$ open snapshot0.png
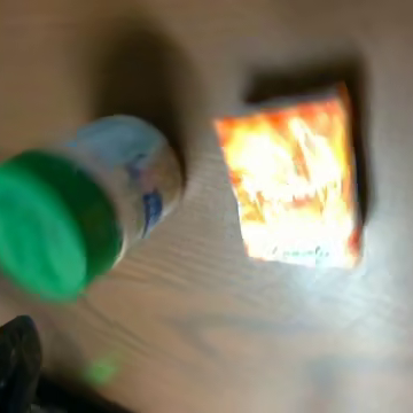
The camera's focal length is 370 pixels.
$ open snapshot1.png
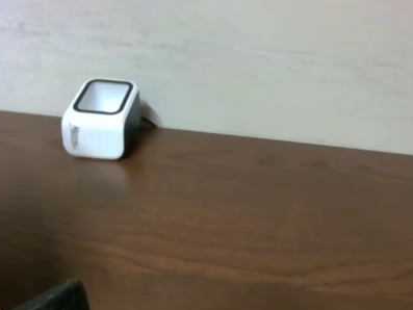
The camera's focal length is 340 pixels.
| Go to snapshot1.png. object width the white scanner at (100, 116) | 104mm |
